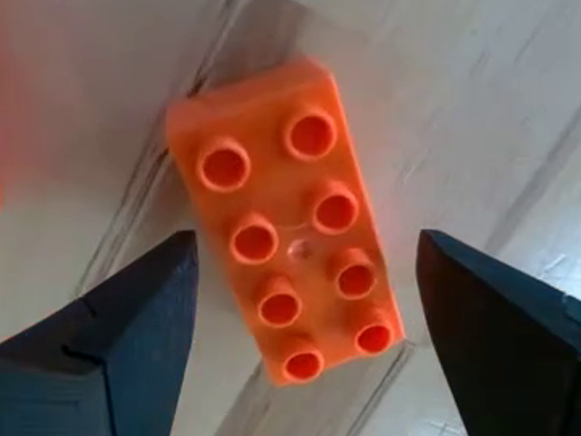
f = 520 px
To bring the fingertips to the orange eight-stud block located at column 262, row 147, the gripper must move 1.1 cm left, 2.5 cm up and 0.8 cm back.
